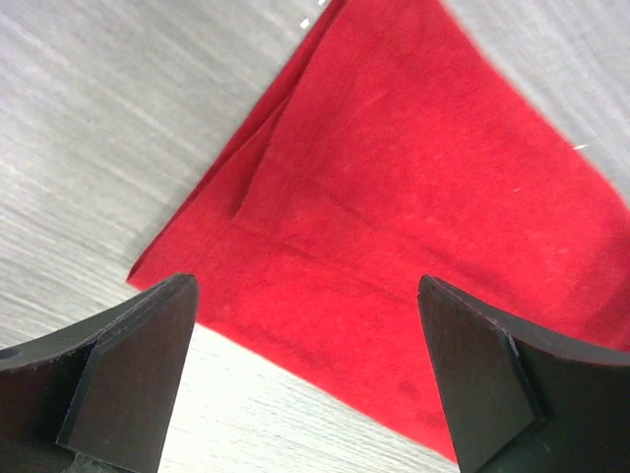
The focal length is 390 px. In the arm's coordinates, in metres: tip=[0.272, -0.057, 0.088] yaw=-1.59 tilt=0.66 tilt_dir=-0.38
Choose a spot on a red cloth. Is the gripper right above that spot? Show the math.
Red cloth: pixel (390, 163)
Where the gripper would land: (274, 239)
Error right in the picture ≈ 0.067 m
Error up in the picture ≈ 0.041 m
Picture right, in the arm's axes = (cos(yaw), sin(yaw)) = (cos(-1.59), sin(-1.59)) = (-0.019, -1.000)
Picture up, in the arm's axes = (-sin(yaw), cos(yaw)) = (1.000, -0.019)
Move = error right × picture right + error up × picture up = 0.067 × (-0.019, -1.000) + 0.041 × (1.000, -0.019) = (0.040, -0.068) m
Target = tip + move = (0.272, -0.057) + (0.040, -0.068) = (0.312, -0.125) m
Distance to move = √(0.040² + (-0.068)²) = 0.079 m
Lined up (within 0.02 m)? 0.079 ≥ 0.02, so no
